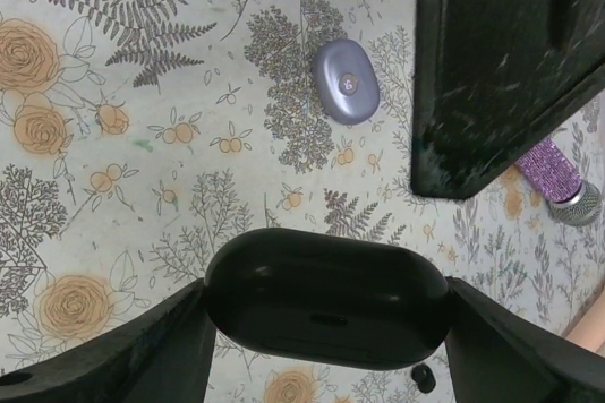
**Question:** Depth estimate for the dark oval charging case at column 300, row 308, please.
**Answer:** about 11.9 cm

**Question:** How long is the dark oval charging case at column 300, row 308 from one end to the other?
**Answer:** about 6.3 cm

